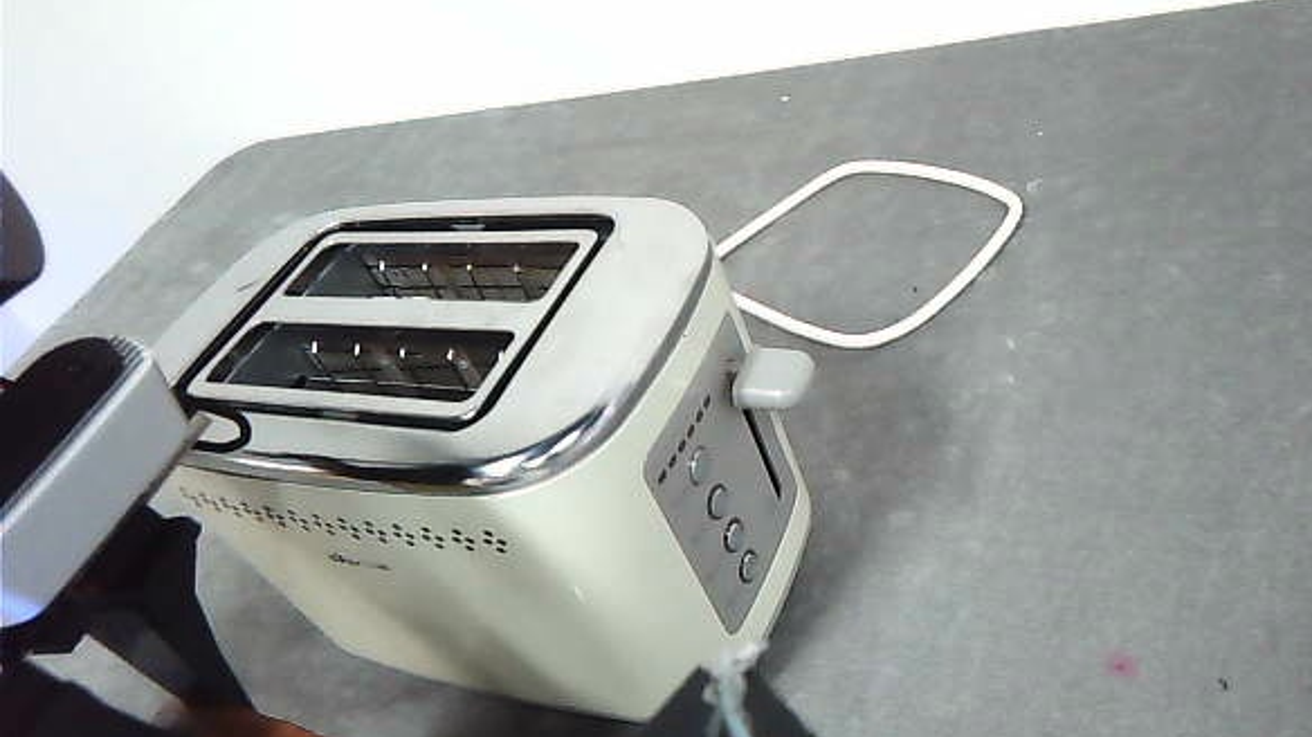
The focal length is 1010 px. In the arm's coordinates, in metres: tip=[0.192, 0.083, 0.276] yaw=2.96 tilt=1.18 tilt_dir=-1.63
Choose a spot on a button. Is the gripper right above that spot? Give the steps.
Button: pixel (717, 502)
Going straight down, the gripper lands: below the picture
Error right in the picture ~ -0.052 m
Error up in the picture ~ 0.196 m
Picture right, in the arm's axes = (cos(yaw), sin(yaw)) = (cos(2.96), sin(2.96)) = (-0.984, 0.181)
Picture up, in the arm's axes = (-sin(yaw), cos(yaw)) = (-0.181, -0.984)
Move = error right * picture right + error up * picture up = -0.052 * (-0.984, 0.181) + 0.196 * (-0.181, -0.984) = (0.016, -0.202) m
Goal = tip + move = (0.192, 0.083) + (0.016, -0.202) = (0.208, -0.119) m
Distance to move = sqrt(0.016**2 + (-0.202)**2) = 0.203 m
Lined up (within 0.02 m)? 0.203 >= 0.02, so no
